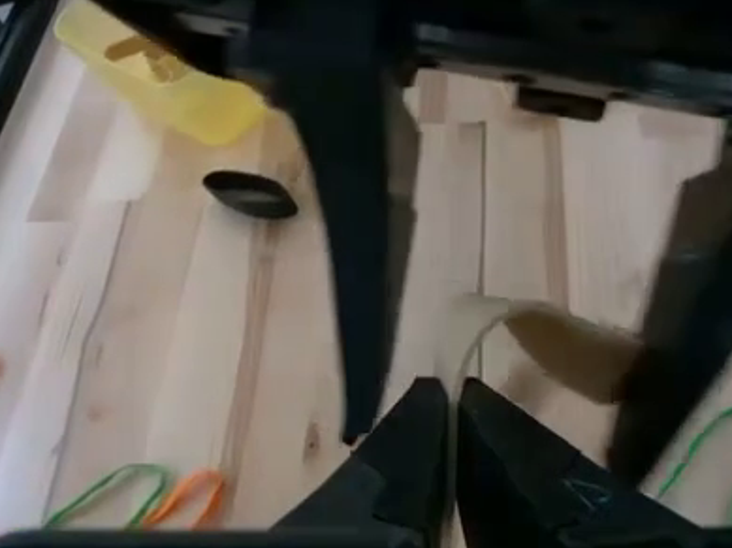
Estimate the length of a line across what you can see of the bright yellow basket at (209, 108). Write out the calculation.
Real size ≈ 13.7 cm
Edges: (56, 25), (248, 129)
Size in pixels = √((248 - 56)² + (129 - 25)²) = 218 px
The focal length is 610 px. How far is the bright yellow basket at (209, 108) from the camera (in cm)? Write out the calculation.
Depth = focal length · real size / size in pixels = 610 · 13.7 / 218 = 38.3 cm
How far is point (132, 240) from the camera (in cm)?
38.6
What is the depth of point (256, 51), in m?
0.103
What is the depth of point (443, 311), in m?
0.325
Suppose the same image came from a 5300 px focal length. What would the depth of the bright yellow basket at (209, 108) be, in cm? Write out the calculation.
Depth = focal length · real size / size in pixels = 5300 · 13.7 / 218 = 333.1 cm
